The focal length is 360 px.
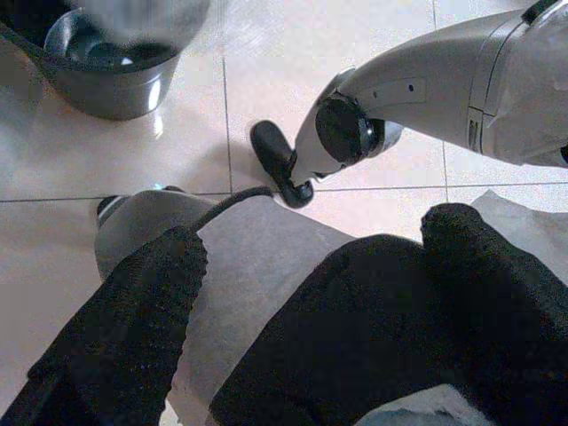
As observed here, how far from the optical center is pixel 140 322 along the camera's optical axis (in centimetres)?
6.8

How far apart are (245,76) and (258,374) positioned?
25.88 inches

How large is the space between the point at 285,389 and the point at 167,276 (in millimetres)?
36

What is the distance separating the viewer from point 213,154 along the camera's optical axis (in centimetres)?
64.8

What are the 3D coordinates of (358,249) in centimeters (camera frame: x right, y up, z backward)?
(2.2, -1.1, -11.0)

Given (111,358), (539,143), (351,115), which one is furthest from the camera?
(351,115)

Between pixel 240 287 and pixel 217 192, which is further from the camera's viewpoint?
pixel 217 192

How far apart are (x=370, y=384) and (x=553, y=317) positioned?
0.04 meters

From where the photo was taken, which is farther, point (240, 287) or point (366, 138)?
point (366, 138)

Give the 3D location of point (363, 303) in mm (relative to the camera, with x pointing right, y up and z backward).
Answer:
(20, -23, -93)

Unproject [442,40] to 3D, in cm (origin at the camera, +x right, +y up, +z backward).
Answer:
(10.5, 11.6, -24.3)

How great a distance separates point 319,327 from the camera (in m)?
0.09

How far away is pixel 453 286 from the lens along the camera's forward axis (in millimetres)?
87

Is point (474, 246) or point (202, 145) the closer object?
point (474, 246)

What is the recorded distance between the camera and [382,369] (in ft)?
0.26

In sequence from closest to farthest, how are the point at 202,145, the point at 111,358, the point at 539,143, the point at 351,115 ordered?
the point at 111,358, the point at 539,143, the point at 351,115, the point at 202,145

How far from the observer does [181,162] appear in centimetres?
62.8

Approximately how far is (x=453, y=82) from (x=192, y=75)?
506mm

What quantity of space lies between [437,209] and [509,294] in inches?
1.16

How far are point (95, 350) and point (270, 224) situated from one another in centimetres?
7.0

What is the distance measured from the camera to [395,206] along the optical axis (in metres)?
0.76

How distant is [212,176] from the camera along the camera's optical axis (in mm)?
648

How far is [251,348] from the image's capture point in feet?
0.30
